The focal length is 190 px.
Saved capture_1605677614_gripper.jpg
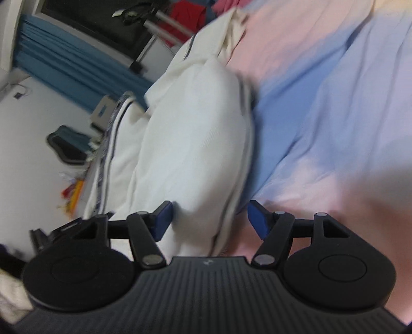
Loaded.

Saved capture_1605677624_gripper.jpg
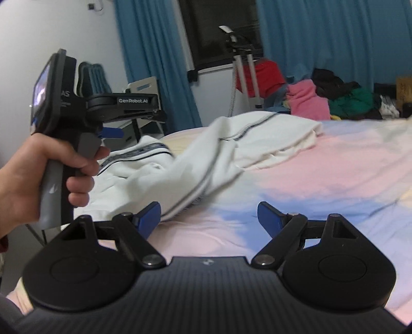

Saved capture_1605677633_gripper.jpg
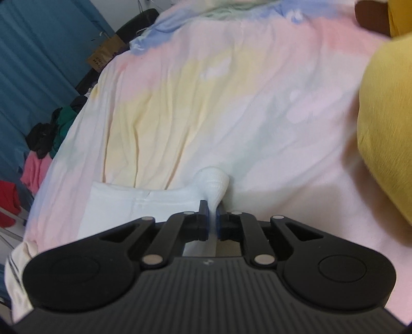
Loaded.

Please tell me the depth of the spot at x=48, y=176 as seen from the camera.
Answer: Its depth is about 0.37 meters.
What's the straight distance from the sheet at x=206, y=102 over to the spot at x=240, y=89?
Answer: 0.05 meters or so.
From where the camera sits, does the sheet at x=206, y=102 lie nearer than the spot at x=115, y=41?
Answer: yes
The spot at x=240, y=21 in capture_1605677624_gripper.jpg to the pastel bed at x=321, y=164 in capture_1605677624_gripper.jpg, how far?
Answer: Somewhere around 1.70 meters.
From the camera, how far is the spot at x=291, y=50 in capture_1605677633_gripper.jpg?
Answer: It's roughly 0.25 meters from the lens.
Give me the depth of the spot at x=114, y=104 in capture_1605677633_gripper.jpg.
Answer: About 0.38 meters.
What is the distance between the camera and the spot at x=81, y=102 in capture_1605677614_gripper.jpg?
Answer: 1.91 meters from the camera.
